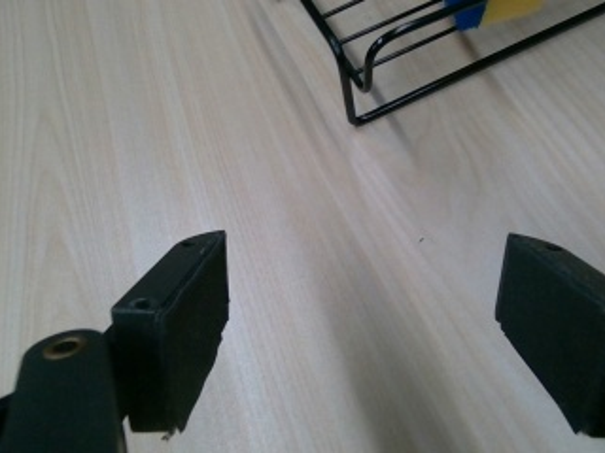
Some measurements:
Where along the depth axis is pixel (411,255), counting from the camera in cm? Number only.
16.2
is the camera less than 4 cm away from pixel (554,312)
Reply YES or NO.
NO
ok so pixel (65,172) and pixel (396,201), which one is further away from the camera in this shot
pixel (65,172)
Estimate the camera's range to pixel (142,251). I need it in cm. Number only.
18.9
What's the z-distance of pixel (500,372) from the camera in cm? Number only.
13.9
